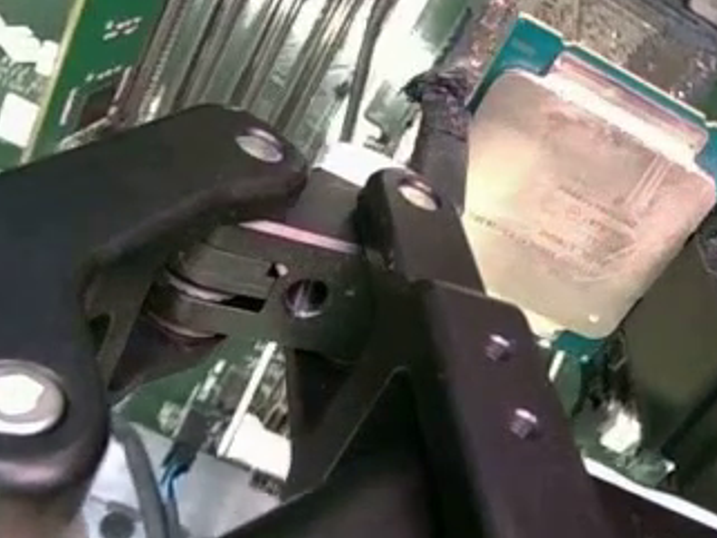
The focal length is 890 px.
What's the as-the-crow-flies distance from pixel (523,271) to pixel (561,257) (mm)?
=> 7 millimeters
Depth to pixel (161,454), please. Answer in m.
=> 0.247 meters
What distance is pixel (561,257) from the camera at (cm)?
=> 14.8 centimeters
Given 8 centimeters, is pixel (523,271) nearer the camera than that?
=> no
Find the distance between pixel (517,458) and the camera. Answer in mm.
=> 73 millimeters
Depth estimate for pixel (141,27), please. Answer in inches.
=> 7.0 inches
